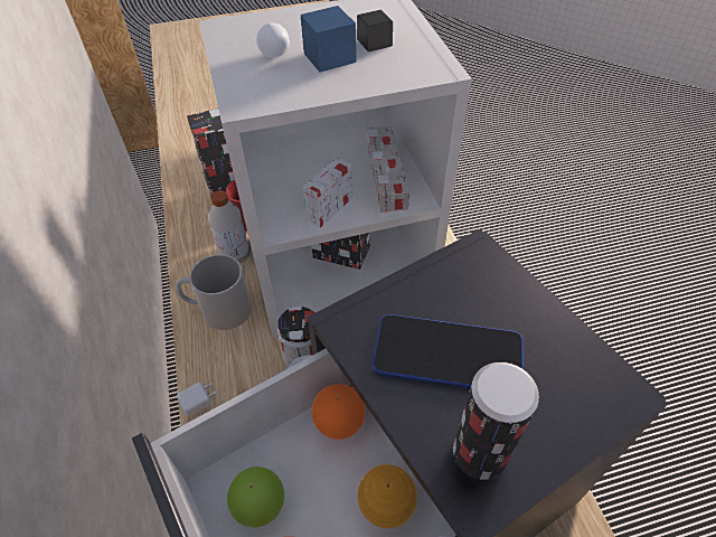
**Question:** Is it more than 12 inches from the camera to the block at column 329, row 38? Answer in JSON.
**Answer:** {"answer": true}

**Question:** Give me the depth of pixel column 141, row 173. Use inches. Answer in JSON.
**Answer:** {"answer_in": 103.5}

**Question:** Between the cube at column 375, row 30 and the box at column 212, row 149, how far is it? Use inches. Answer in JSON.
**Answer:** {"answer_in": 18.9}

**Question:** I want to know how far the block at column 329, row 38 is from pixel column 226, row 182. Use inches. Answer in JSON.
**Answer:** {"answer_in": 21.2}

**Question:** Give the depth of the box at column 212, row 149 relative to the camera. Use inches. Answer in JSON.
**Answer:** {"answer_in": 43.0}

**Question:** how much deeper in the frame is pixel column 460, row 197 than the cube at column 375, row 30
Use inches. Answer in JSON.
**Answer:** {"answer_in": 69.4}

